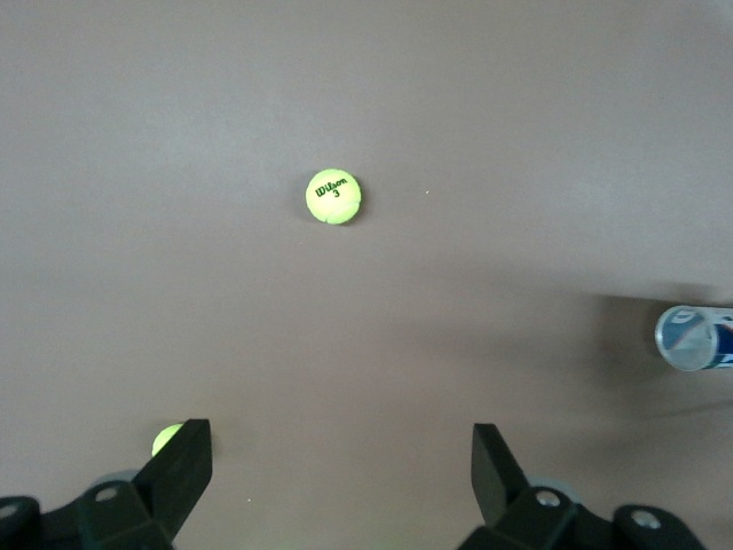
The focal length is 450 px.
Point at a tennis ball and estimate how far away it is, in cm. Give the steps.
Location: (332, 194)
Edge pixels: (306, 196), (361, 196)
Size in pixels = 361 - 306 = 55 px
Actual size: about 6.8 cm
Depth = focal length * actual size / size in pixels = 450 * 6.8 / 55 = 55.6 cm
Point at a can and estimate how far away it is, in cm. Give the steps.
Location: (693, 337)
Edge pixels: (694, 306), (694, 370)
Size in pixels = 370 - 306 = 64 px
Actual size: about 8.2 cm
Depth = focal length * actual size / size in pixels = 450 * 8.2 / 64 = 57.7 cm
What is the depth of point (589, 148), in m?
0.58
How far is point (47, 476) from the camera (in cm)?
68.0
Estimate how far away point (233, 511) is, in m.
0.68
